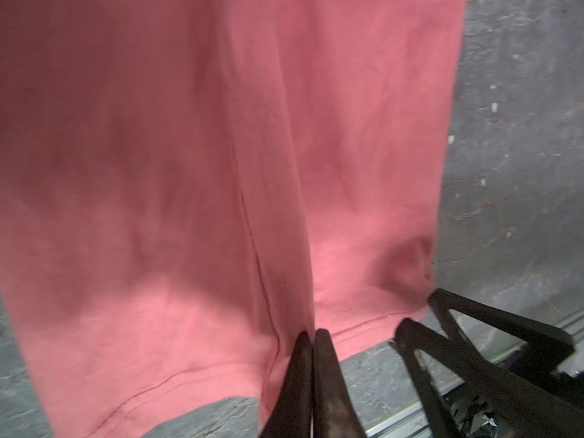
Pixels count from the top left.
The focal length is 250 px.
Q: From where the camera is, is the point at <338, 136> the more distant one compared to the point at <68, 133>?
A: Yes.
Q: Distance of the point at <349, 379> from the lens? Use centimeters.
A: 19.7
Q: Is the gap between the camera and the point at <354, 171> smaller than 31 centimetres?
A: Yes.
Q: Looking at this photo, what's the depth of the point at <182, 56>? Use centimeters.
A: 9.5
